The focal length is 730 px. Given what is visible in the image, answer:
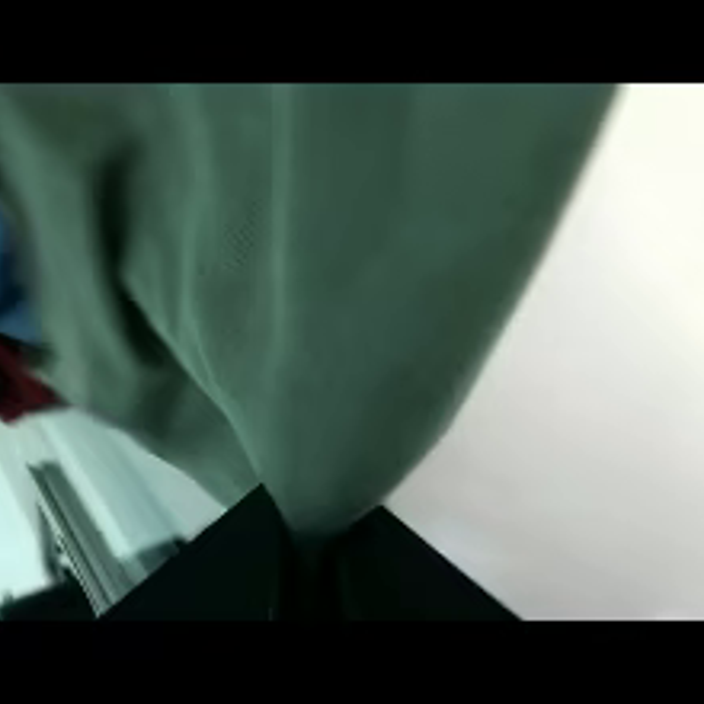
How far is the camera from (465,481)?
0.217m

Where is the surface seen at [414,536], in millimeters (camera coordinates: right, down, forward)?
(14, 40, 159)

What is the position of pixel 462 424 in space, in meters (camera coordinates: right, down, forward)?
(0.032, 0.021, 0.215)

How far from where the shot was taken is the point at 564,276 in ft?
0.580

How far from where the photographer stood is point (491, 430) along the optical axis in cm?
20.5

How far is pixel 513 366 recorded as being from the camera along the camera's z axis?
19.5 cm

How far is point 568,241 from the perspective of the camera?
17.4cm

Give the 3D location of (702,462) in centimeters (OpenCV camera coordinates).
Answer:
(7.3, 2.3, 15.7)

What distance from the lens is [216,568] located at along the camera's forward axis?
0.136m

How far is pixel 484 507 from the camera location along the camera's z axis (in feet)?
0.699

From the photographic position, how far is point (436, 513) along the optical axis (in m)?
0.231

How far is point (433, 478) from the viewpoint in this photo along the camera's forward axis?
230mm
